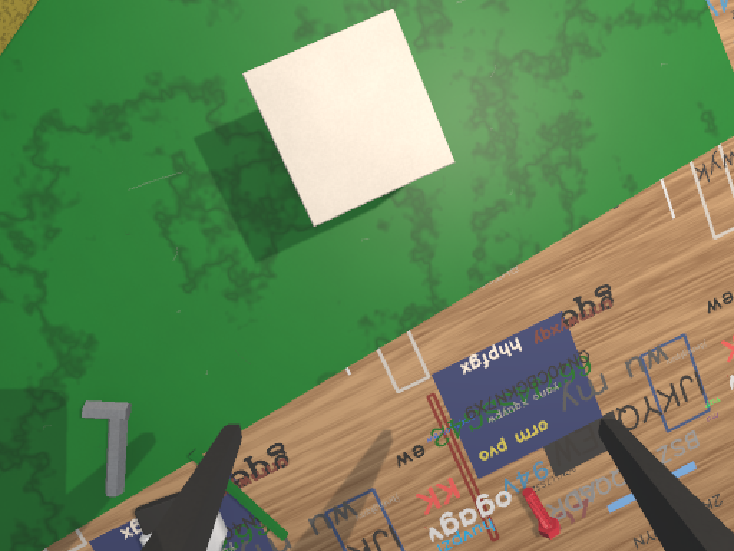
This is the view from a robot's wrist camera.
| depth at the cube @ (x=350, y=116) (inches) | 5.6 |
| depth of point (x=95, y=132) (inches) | 7.1 |
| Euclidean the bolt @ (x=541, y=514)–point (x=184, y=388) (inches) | 6.9 |
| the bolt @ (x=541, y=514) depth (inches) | 8.6 |
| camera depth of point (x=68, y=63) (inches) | 6.9 |
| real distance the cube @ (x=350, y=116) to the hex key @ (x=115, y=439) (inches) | 6.3 |
